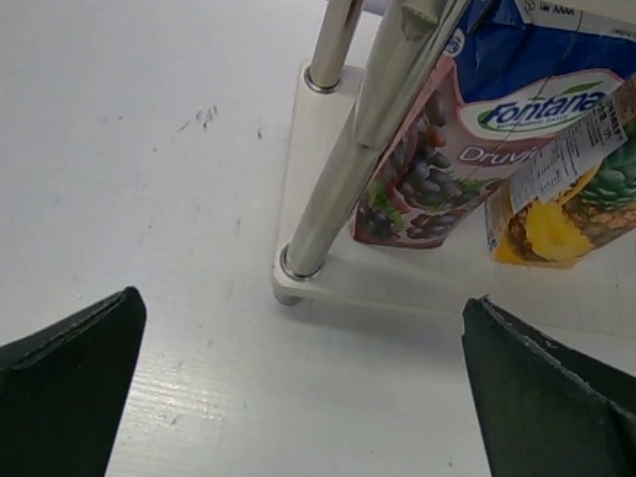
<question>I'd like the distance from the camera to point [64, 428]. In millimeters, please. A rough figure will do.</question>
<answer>107</answer>
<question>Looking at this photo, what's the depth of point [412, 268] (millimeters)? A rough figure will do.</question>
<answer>412</answer>
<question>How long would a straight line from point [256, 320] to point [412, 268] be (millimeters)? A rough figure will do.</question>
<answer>127</answer>
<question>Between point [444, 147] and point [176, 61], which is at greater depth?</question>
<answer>point [176, 61]</answer>
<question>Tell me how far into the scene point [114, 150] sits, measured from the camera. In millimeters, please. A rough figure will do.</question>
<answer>474</answer>
